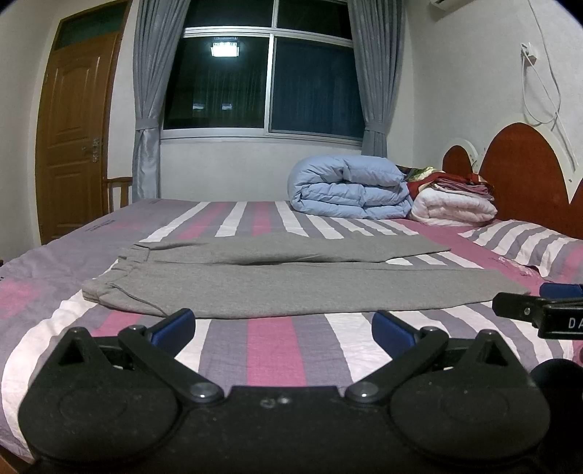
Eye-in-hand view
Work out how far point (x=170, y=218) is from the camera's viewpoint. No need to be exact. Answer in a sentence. Point (x=170, y=218) appears at a camera distance of 37 inches.
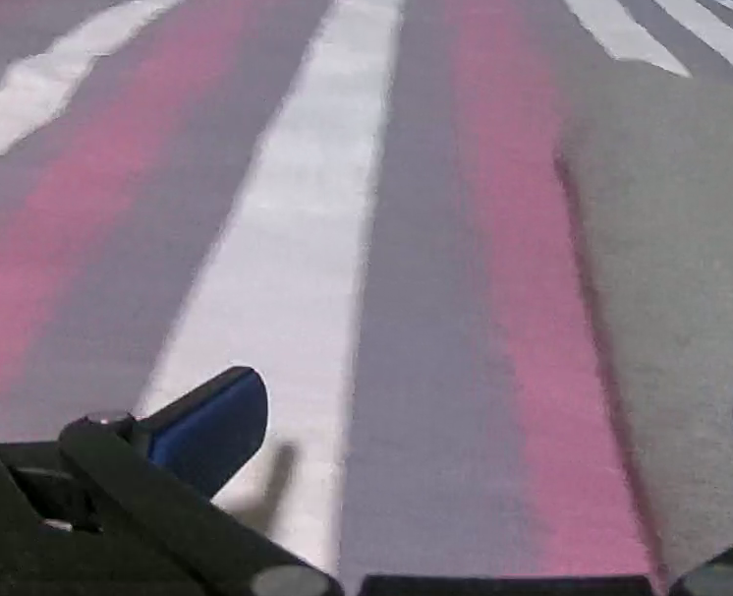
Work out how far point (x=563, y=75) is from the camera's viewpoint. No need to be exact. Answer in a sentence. Point (x=563, y=75) appears at a camera distance of 17 inches.
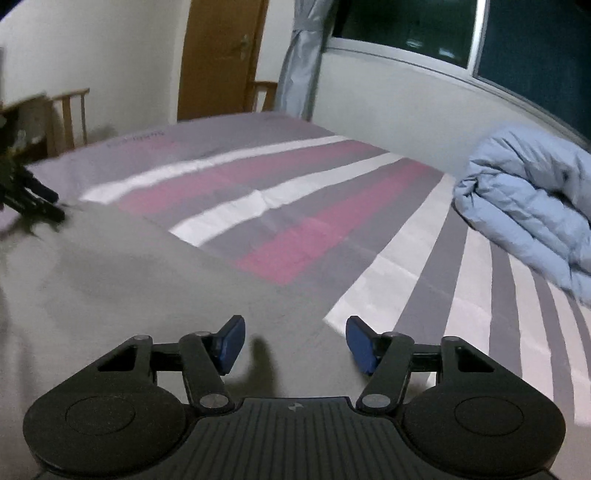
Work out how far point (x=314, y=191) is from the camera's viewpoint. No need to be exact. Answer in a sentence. Point (x=314, y=191) appears at a camera distance of 15 inches.
